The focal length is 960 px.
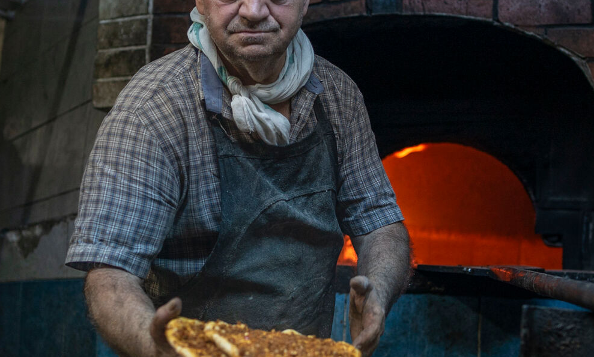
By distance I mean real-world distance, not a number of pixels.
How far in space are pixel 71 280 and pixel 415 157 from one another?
266 cm

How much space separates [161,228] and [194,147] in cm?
24

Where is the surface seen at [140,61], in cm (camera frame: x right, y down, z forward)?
(-64, -48, 394)

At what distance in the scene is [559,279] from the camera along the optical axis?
190 centimetres

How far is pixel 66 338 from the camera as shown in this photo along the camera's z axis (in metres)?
4.23

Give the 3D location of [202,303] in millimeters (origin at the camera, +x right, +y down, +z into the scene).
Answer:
(-234, 310, 2364)

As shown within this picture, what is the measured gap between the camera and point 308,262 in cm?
248

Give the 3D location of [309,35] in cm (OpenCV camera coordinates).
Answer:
(5, -59, 403)

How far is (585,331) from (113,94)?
2.66 metres

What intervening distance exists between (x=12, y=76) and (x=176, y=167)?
145 inches

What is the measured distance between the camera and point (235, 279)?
2369 mm

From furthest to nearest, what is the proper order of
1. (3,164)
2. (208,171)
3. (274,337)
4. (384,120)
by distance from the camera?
(3,164) > (384,120) > (208,171) > (274,337)

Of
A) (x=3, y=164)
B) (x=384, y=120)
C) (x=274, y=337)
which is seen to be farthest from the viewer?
(x=3, y=164)

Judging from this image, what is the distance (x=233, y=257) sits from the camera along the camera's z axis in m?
2.38

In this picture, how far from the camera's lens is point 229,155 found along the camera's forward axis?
2394mm

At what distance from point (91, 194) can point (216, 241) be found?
35cm

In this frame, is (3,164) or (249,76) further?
(3,164)

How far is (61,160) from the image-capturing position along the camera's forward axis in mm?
4690

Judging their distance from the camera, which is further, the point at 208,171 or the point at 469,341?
the point at 469,341

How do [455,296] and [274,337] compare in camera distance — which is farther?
[455,296]

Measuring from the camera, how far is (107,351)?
3.92 m

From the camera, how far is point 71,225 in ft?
13.6

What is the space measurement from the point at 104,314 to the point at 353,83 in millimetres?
1037
